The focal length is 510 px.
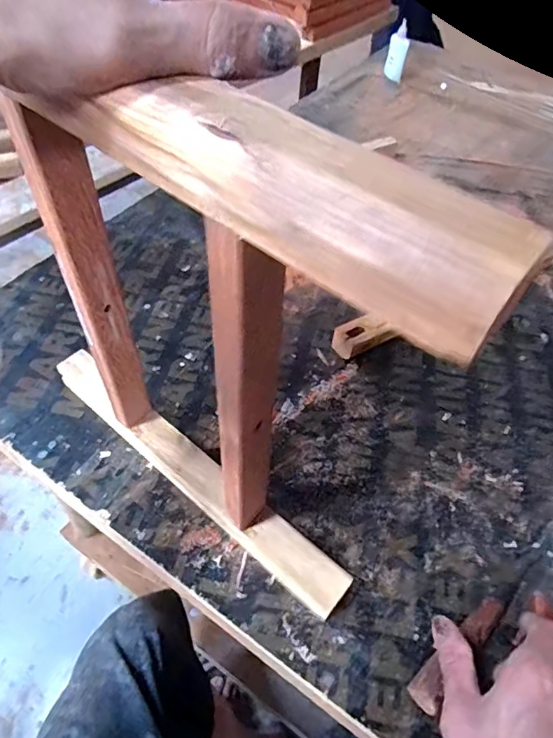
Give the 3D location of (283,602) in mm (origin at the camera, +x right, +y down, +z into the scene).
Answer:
(6, 182, 396)

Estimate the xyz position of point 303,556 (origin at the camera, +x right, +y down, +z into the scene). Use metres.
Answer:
(0.021, 0.144, 0.392)

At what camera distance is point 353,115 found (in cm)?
88.2

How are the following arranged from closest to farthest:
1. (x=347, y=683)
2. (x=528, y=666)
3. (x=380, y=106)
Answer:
(x=528, y=666) → (x=347, y=683) → (x=380, y=106)

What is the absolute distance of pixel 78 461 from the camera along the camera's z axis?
18.00 inches

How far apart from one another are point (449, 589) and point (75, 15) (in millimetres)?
430

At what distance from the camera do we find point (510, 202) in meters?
0.736

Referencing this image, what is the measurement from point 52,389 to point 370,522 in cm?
32.9

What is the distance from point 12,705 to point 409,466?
36.18 inches

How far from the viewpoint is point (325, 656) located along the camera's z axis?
373mm

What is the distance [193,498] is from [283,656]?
0.448 ft

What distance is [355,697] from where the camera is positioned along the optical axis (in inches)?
14.17

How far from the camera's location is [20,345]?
0.533 m

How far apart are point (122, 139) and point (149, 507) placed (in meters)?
0.324

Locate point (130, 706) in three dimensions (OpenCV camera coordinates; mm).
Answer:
(-151, 349, 527)

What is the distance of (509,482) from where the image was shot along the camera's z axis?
47.1 cm

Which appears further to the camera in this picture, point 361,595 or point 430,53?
point 430,53

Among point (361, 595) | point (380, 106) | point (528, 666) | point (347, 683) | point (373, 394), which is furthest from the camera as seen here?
point (380, 106)

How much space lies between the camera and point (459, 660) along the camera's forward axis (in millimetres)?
335

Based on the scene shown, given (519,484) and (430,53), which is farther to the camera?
(430,53)

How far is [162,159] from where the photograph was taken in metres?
0.178

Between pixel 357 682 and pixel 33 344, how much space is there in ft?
1.437
